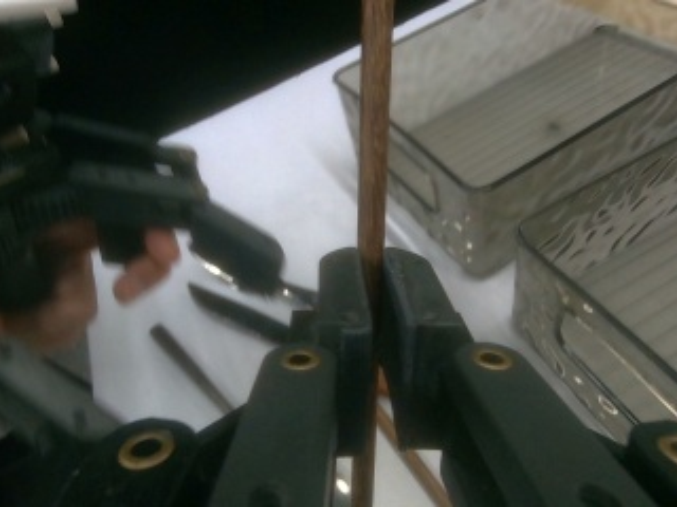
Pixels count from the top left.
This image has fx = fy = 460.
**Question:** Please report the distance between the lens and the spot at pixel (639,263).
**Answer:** 25.6 centimetres.

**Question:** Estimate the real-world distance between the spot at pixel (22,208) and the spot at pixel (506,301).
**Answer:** 23.4 centimetres.

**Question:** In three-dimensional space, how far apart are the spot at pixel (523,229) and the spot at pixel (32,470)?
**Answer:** 37.8 centimetres.

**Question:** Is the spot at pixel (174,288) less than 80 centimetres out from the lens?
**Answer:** Yes.

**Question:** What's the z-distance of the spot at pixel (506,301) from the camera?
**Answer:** 26.2 centimetres.

